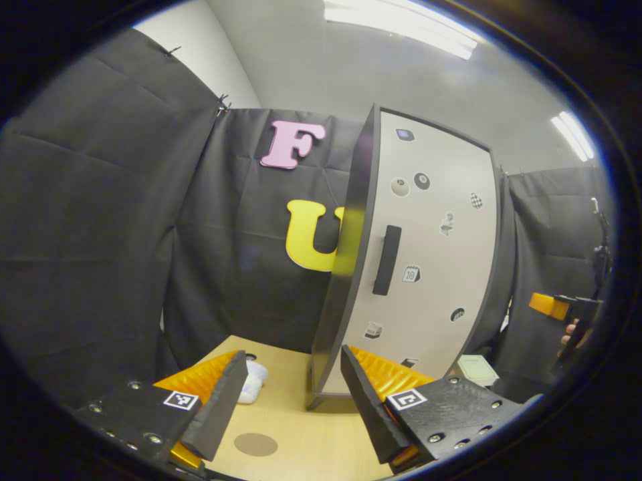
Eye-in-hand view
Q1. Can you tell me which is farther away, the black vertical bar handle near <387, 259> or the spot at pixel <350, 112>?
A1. The spot at pixel <350, 112> is the farther one.

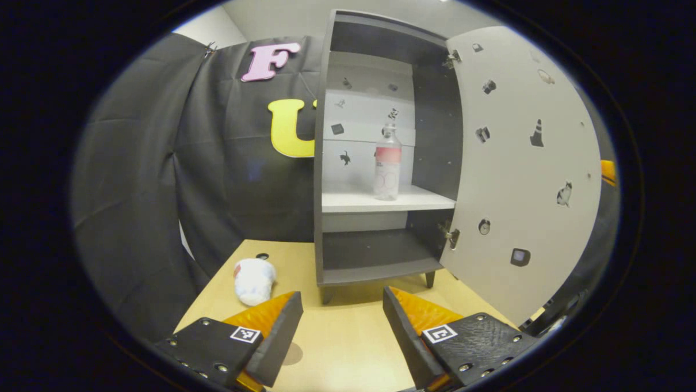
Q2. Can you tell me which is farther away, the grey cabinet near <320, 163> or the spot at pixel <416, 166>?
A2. The spot at pixel <416, 166> is the farther one.

